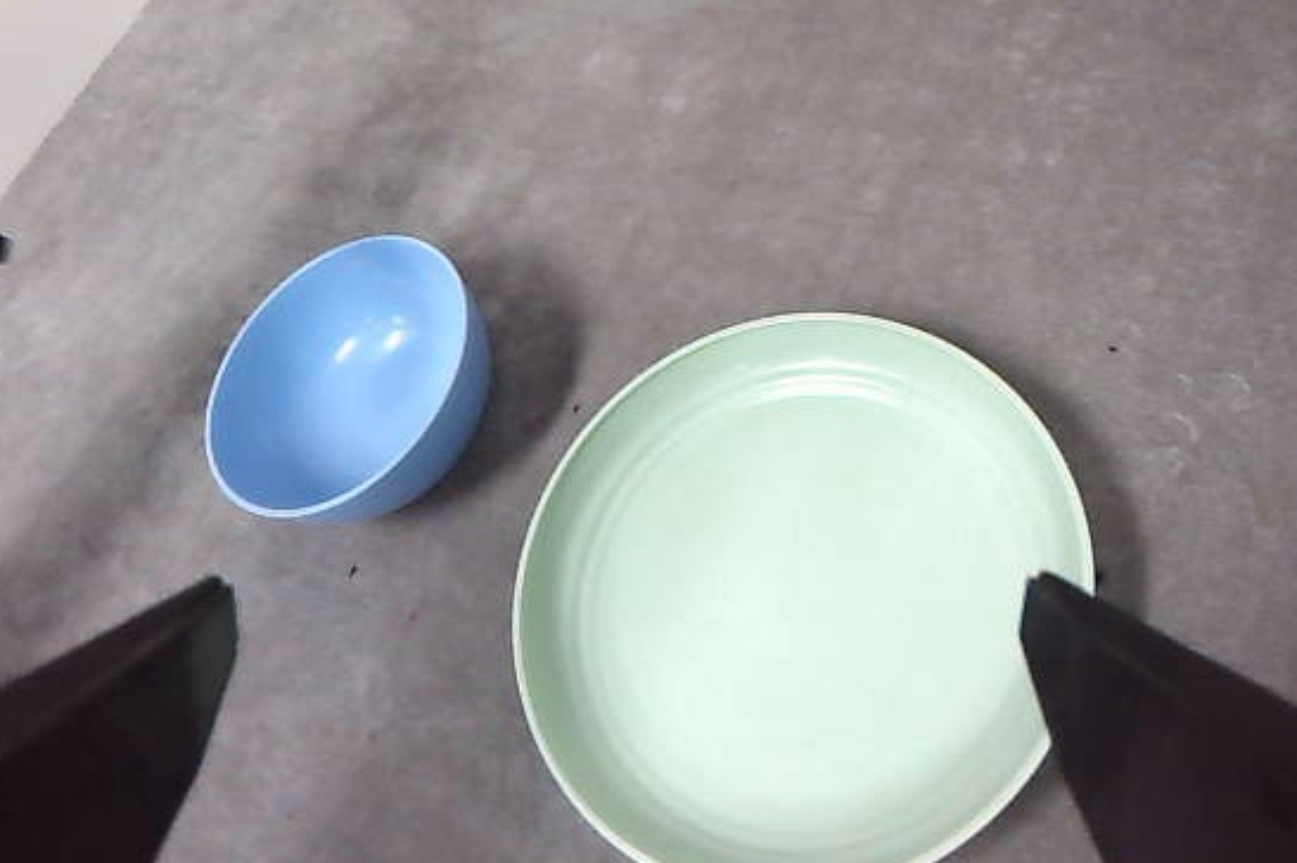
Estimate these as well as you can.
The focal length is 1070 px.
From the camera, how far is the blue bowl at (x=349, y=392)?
50.8 centimetres
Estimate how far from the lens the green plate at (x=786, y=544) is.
38.3 centimetres
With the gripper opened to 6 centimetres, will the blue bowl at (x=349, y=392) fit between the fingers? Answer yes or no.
no
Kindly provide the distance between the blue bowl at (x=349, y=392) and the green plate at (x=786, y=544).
23.2 centimetres
